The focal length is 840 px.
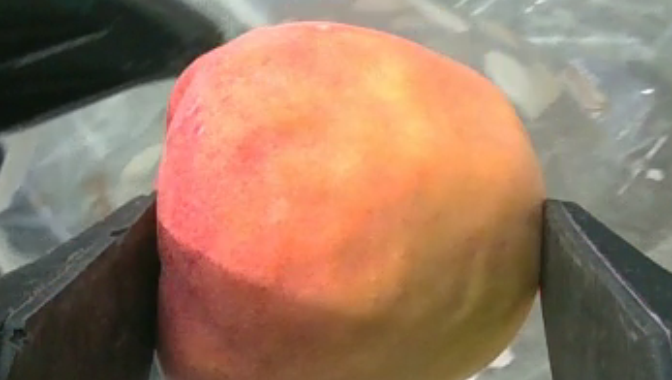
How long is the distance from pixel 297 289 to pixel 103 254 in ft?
0.089

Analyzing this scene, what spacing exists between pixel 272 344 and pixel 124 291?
0.073ft

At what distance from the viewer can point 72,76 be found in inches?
10.09

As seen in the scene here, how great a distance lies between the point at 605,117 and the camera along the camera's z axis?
0.452m

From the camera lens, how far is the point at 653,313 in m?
0.089

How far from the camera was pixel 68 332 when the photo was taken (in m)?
0.101

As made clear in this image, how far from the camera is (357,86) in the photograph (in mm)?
129

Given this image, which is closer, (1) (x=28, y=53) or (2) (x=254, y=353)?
(2) (x=254, y=353)

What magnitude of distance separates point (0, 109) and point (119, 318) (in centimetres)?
15.5

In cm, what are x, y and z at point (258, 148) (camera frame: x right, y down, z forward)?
(-1.1, -0.6, 12.4)

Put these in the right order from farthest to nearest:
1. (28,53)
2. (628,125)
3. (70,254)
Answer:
(628,125), (28,53), (70,254)

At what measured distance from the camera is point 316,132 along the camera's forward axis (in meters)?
0.125

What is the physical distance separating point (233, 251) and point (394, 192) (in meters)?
0.025

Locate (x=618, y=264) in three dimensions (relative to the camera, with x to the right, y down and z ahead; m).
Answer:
(0.036, 0.009, 0.106)

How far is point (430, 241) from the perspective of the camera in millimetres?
125

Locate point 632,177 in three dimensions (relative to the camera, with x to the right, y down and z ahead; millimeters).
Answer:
(158, -7, 439)

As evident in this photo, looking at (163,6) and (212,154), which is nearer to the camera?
(212,154)

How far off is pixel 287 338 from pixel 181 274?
0.061 ft

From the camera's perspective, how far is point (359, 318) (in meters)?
0.125

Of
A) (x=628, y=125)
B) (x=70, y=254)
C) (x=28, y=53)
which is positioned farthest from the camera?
(x=628, y=125)

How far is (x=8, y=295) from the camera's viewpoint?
101 millimetres

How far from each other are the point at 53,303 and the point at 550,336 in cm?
7.5

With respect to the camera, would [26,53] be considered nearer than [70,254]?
No
